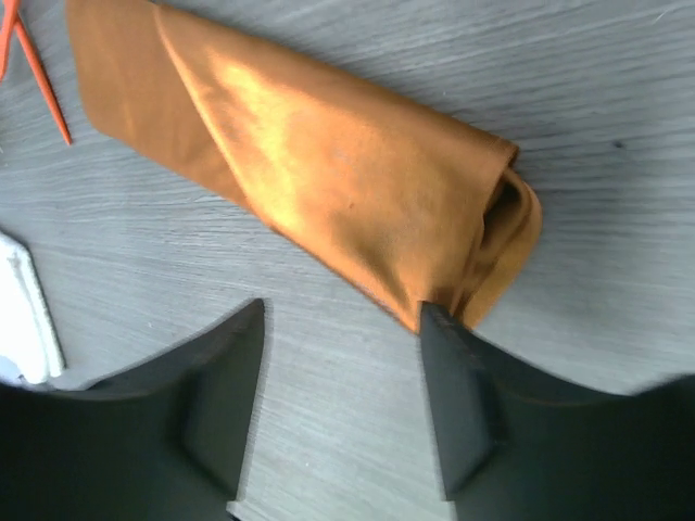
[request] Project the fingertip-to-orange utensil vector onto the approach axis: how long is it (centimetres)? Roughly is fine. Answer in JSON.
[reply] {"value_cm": 23}
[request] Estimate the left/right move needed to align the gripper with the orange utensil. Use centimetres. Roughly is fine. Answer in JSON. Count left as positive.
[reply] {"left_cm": 23}
